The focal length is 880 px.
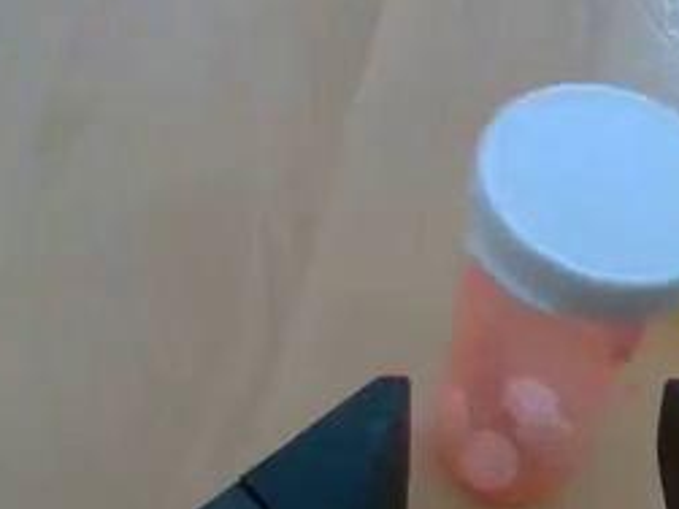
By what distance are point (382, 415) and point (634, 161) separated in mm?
38

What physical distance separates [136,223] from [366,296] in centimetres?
4.2

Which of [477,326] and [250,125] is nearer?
[477,326]

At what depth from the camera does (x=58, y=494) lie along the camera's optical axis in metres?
0.129

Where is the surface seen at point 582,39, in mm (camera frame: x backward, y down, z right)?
(-195, -49, 56)

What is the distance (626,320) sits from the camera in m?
0.088

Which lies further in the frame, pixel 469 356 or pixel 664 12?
pixel 664 12

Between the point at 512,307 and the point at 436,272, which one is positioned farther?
the point at 436,272

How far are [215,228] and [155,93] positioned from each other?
3.5 cm

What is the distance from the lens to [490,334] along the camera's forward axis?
3.94 inches

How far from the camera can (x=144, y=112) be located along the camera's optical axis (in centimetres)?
17.3

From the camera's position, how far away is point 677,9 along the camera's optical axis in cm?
20.4

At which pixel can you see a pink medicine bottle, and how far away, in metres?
(531, 380), 0.102 metres

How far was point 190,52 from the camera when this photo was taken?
18.4cm

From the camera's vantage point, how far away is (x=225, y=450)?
133 millimetres

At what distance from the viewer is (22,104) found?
17.3cm

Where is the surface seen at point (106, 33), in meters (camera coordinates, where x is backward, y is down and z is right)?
(-0.185, -0.044, -0.046)

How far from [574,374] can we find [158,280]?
0.077 metres
